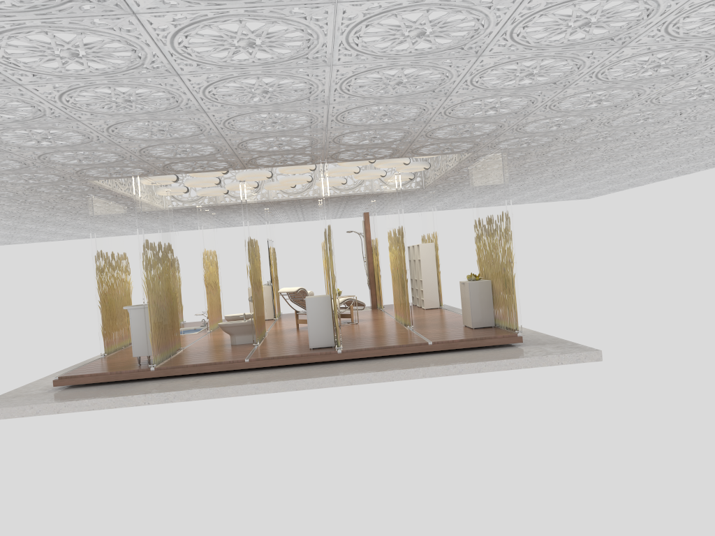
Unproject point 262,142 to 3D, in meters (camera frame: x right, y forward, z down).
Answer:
(-1.21, 7.90, -1.60)

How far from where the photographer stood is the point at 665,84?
660cm

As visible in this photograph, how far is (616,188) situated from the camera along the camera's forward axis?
1902 centimetres

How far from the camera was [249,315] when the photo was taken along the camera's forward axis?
10822mm

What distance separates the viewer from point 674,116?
333 inches

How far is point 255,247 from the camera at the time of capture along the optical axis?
10.4 m

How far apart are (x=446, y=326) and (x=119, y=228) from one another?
611 cm

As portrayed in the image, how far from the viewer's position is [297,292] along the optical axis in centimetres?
1137

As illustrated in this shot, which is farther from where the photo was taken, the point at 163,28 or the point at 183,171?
the point at 183,171

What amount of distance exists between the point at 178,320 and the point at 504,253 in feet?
16.8

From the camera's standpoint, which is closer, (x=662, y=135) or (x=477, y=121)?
(x=477, y=121)

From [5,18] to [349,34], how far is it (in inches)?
85.4

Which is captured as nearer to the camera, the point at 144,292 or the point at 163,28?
the point at 163,28

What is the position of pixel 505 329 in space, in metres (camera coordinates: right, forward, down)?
(2.16, 9.06, 0.89)

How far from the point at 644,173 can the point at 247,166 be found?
10671mm

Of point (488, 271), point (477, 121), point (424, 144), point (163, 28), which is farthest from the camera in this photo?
point (488, 271)

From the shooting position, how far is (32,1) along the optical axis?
3522 millimetres

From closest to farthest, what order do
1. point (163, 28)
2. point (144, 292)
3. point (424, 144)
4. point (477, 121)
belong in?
point (163, 28)
point (477, 121)
point (144, 292)
point (424, 144)

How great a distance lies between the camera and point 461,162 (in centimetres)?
1111

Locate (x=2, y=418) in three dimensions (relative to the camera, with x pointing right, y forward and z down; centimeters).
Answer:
(-411, 718, 174)

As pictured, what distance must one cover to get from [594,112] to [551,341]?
3136 mm

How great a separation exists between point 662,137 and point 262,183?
854 cm

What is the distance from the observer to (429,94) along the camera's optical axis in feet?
20.5
